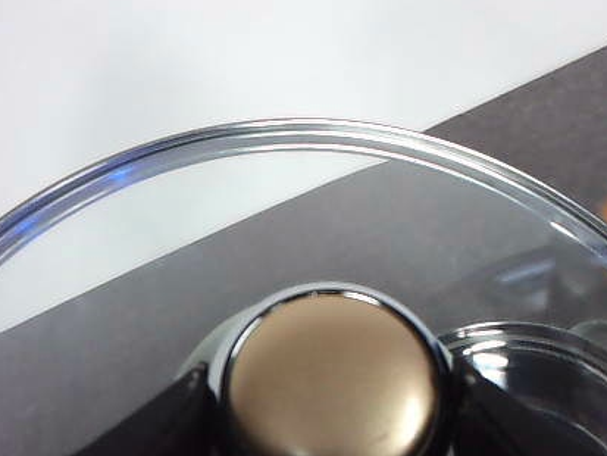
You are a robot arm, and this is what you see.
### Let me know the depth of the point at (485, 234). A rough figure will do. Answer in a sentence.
Looking through the camera, the point at (485, 234) is about 0.66 metres away.

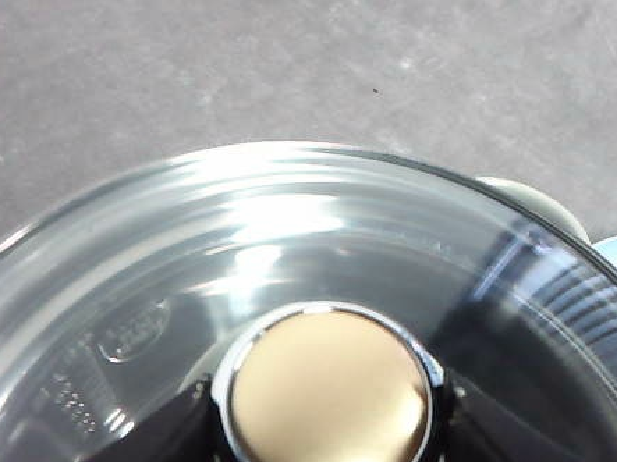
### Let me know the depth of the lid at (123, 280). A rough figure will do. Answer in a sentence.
Looking through the camera, the lid at (123, 280) is about 0.19 metres away.

